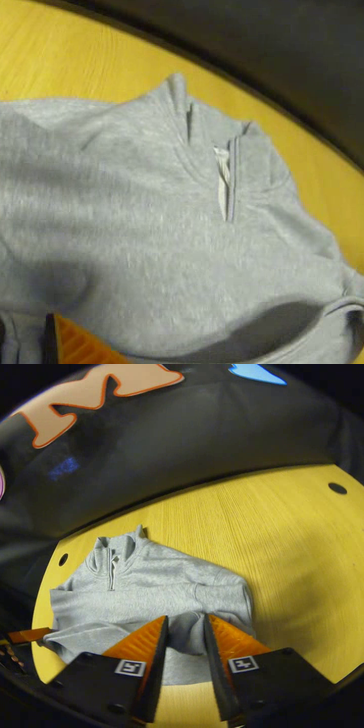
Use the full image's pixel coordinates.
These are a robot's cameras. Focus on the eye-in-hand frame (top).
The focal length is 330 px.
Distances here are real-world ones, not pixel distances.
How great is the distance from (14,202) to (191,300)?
0.454 feet

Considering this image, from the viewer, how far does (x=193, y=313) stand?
0.205 m

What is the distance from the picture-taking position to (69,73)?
0.283m

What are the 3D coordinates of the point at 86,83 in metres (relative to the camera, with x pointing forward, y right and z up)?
(0.287, -0.085, 0.106)

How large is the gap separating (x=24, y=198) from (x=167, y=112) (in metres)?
0.158

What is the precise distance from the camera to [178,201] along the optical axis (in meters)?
0.247

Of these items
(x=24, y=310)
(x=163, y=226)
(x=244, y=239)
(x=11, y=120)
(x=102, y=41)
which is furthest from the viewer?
(x=102, y=41)

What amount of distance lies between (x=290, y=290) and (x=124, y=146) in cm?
20.7

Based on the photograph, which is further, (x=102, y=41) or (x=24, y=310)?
(x=102, y=41)

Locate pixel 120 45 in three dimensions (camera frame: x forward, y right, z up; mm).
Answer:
(354, -58, 182)

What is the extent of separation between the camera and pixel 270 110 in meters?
0.483

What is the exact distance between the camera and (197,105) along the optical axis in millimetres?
319

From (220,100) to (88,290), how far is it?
0.317 m

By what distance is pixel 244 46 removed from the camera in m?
0.403

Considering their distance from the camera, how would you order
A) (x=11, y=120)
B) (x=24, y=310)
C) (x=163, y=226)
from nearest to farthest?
(x=24, y=310) → (x=11, y=120) → (x=163, y=226)

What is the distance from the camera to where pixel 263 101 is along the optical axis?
0.484 meters

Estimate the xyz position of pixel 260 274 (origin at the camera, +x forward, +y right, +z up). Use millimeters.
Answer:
(269, 74, -85)

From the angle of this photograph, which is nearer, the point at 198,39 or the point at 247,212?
the point at 247,212

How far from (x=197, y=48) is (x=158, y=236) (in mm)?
316

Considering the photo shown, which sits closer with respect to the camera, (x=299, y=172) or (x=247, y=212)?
(x=247, y=212)

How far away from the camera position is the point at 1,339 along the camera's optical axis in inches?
4.19

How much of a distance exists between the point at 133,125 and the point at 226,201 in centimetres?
10.6

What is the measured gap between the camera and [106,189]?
210mm
